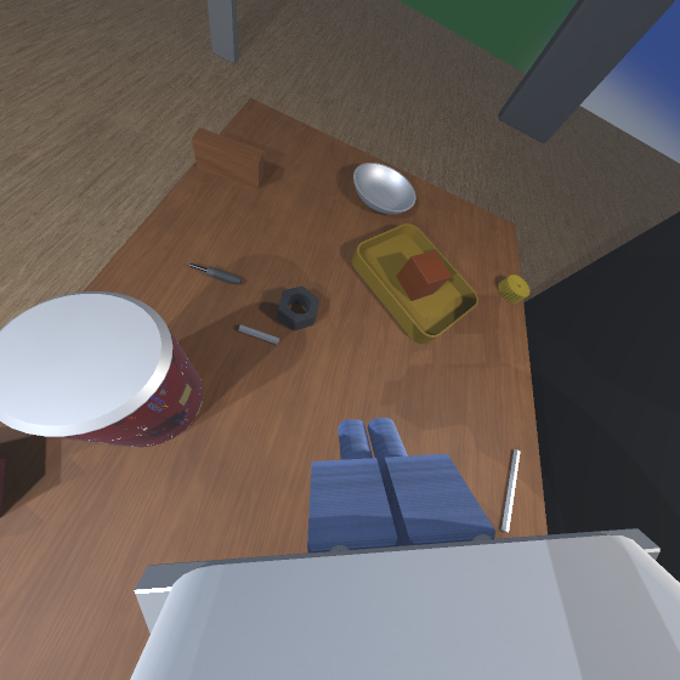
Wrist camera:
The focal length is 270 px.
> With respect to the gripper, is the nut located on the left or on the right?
Left, I think.
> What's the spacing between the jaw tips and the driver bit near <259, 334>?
Looks like 0.168 meters.
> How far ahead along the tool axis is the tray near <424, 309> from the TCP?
About 0.220 meters along the axis.
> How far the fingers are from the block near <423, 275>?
Approximately 0.230 meters.
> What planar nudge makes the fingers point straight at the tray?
The offset is 0.109 meters right and 0.014 meters up.
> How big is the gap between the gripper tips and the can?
Estimated at 0.130 meters.
